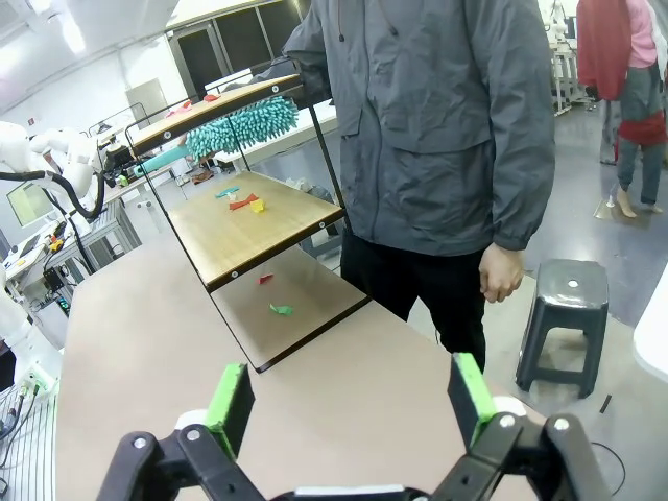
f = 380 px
Looking at the grey stool at pixel column 569, row 297 and the point at column 545, row 368, the one further back is the point at column 545, row 368.
Of the point at column 275, row 25 and the shelf at pixel column 251, row 224, the one sitting further away is the point at column 275, row 25.
The photo places the point at column 44, row 115 at a depth of 408 centimetres.
The straight-line distance between the grey stool at pixel column 569, row 297 and the point at column 183, row 213 is 108 centimetres.
Relative to the camera, the point at column 183, row 213 sits at a depth of 68 centimetres.
The point at column 585, row 63 lies at roughly 145 centimetres from the camera.
As the crow flies, the shelf at pixel column 251, row 224 to the point at column 585, row 63 is 195 centimetres.
